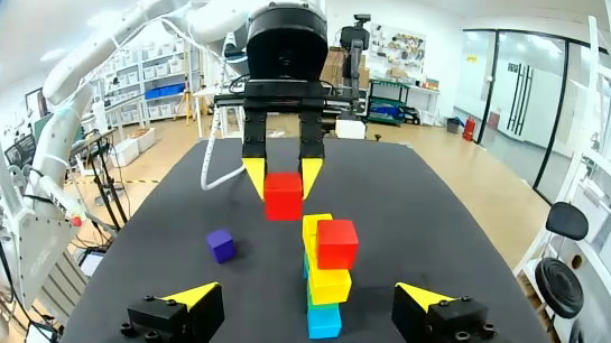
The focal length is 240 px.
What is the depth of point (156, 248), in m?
0.301
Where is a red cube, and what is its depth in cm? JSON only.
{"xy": [338, 242], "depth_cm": 17.9}
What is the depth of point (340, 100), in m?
0.221
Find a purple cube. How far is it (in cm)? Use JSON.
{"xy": [221, 244], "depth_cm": 28.7}
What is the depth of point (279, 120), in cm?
354.3
